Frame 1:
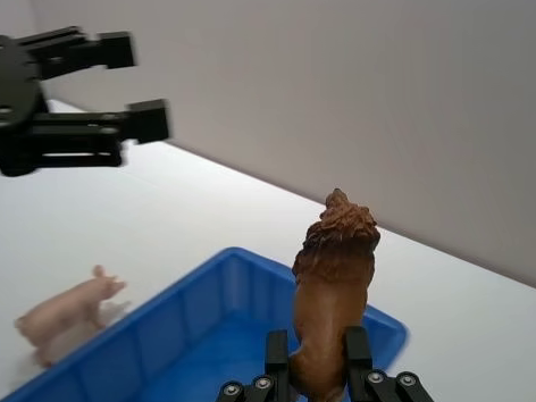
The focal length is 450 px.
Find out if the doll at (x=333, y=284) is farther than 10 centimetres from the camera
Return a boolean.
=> true
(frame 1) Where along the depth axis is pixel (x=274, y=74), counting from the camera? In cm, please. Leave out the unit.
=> 59
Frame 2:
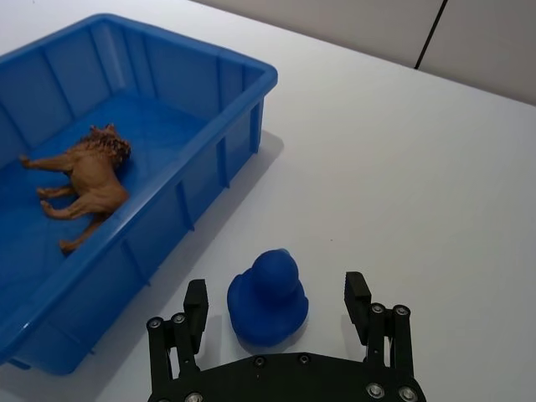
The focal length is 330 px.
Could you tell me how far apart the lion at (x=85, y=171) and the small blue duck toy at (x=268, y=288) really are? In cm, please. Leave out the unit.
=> 15
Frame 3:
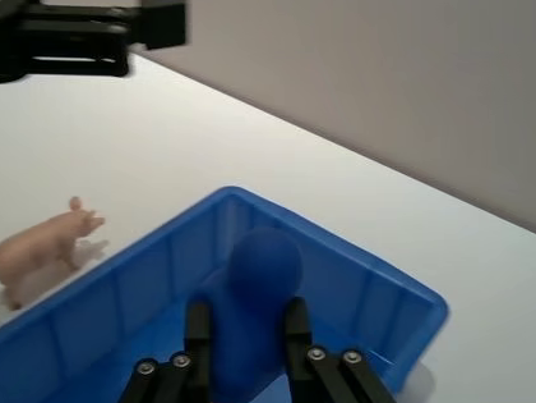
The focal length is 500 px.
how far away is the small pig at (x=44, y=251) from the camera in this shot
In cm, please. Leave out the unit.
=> 35
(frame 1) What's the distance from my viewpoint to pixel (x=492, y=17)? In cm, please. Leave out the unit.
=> 41
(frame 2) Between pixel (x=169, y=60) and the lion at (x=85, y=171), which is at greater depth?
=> pixel (x=169, y=60)
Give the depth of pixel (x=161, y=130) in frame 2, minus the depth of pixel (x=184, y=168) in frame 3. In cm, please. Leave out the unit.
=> -22
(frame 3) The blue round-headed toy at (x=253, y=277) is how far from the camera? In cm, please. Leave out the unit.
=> 16
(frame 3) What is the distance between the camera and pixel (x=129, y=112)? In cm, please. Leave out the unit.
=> 59
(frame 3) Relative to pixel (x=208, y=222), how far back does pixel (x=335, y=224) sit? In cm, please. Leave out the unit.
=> 11
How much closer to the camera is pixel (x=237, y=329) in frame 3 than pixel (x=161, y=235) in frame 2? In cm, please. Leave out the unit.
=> 4
